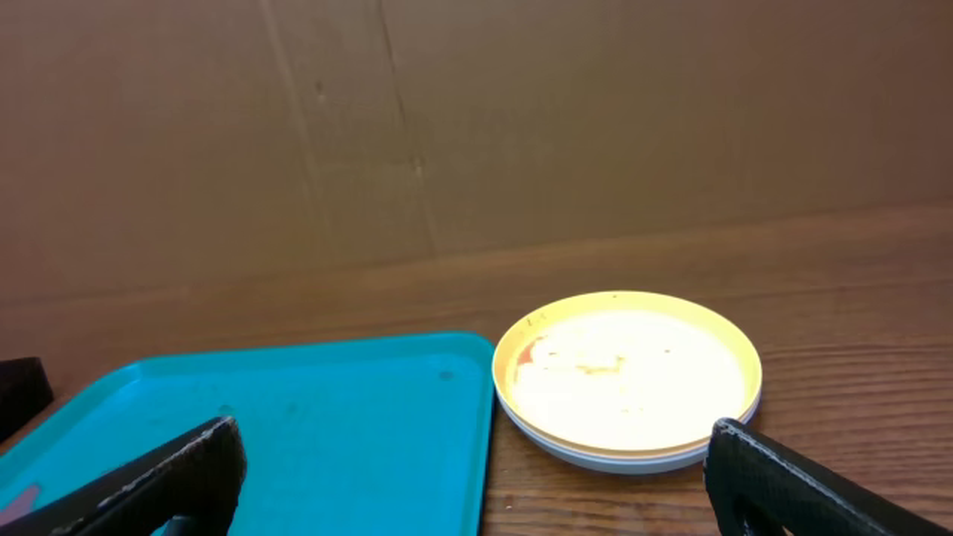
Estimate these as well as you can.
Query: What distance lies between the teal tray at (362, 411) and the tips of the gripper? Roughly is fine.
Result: About 0.32 meters.
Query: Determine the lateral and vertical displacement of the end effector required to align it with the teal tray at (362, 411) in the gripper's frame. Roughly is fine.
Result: Left 0.09 meters and down 0.20 meters.
